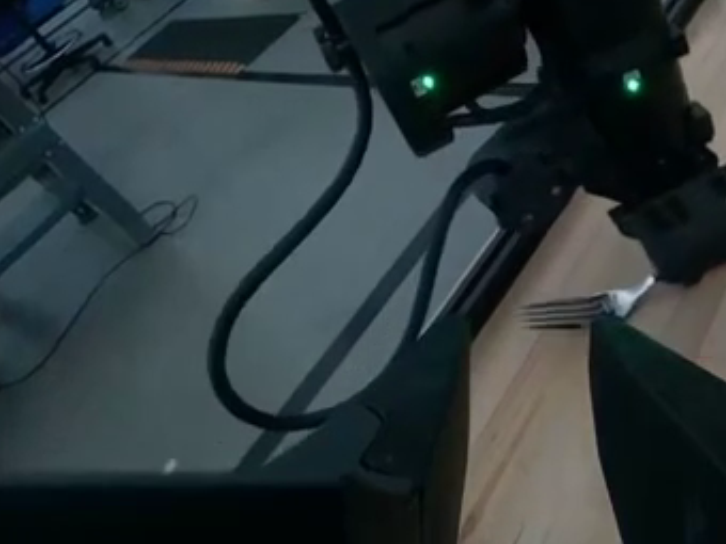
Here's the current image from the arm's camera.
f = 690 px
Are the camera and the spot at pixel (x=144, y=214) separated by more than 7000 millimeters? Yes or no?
No
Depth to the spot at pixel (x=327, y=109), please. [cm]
About 273.9 centimeters
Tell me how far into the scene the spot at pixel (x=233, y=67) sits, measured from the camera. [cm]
About 355.0 centimeters
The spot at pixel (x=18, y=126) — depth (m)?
About 2.405 meters
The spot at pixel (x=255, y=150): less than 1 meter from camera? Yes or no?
No
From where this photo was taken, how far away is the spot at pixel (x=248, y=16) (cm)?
About 400.4 centimeters
